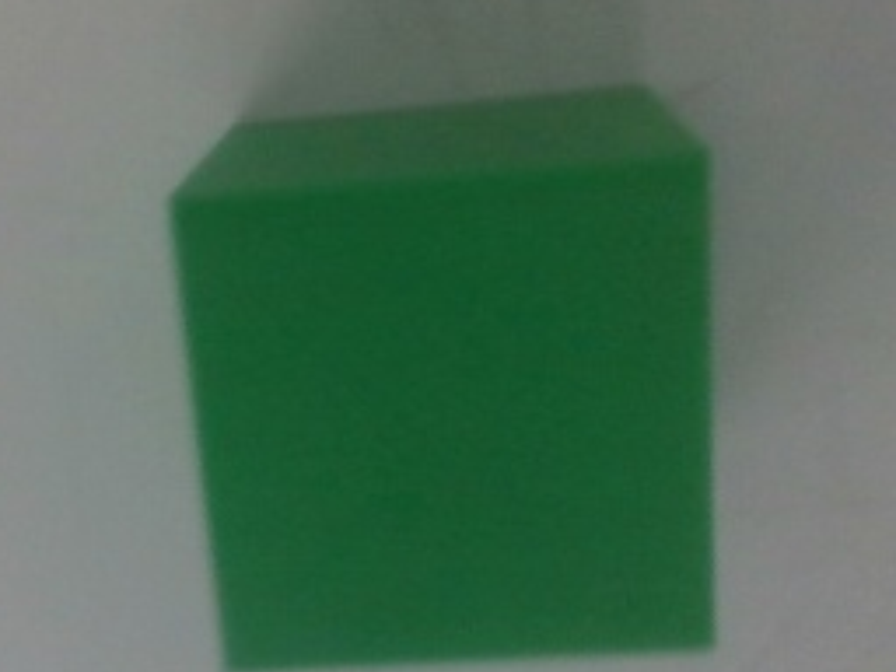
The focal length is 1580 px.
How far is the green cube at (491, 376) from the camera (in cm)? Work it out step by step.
Real size ≈ 4.7 cm
Opposite edges: (195, 390), (712, 366)
Apparent size = √((712 − 195)² + (390 − 366)²) = 518 px
Depth = focal length × real size ÷ apparent size = 1580 × 4.7 ÷ 518 = 14.3 cm
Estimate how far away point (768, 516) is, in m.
0.197
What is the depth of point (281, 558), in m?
0.150
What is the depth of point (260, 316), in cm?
14.3
